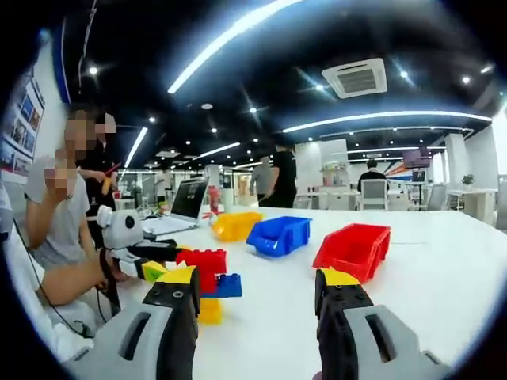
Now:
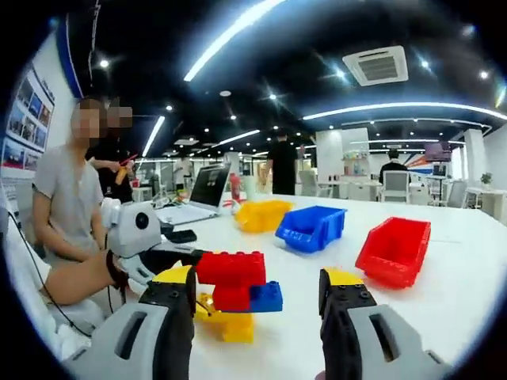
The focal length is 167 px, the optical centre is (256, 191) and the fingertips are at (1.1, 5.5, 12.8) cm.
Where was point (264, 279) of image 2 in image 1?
[225, 270]
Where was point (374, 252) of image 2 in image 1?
[330, 254]
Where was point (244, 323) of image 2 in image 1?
[212, 307]
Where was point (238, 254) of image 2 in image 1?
[206, 251]
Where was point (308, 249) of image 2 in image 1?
[275, 254]
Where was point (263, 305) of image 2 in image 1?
[226, 291]
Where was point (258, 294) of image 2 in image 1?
[222, 282]
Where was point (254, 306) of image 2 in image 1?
[219, 292]
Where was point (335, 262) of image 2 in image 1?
[302, 265]
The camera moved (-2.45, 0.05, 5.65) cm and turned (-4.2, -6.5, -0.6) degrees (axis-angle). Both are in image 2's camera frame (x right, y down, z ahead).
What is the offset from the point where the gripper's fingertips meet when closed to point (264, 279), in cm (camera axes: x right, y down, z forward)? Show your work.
Same point in image 1: (225, 270)
Lens distortion: small
With the camera's turn undone = (225, 270) rotated by (4.2, 6.5, 0.6) degrees = (244, 254)
Disparity in y = 254 − 279 = -25 px
Pixels from centre = 254 − 191 = 63 px
Depth = (focal length × move down − pixels from centre × move ahead) / disparity = (167 × 0.05 − 63 × 5.65) / (-25) = (8.35 − 355.95) / (-25) = -347.6 / (-25) = 13.9 cm
Right of the camera ≈ 0.7 cm
Down from the camera ≈ 8.2 cm
From the fingertips = (right, down, depth) − fingertips = (0.7, 8.2, 13.9) − (1.1, 5.5, 12.8) = (-0.4, 2.7, 1.1) cm
If I closed now, would that point be between the fingertips? no
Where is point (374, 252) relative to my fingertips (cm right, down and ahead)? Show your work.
Same point in image 1: (330, 254)
Lens distortion: too large to triangulate
Depth ≈ 23.2 cm
Right of the camera ≈ 21.2 cm
Down from the camera ≈ 11.0 cm
From the fingertips = (right, down, depth) − fingertips = (21.2, 11.0, 23.2) − (1.1, 5.5, 12.8) = (20.1, 5.5, 10.4) cm
If I closed now, would that point be between the fingertips? no
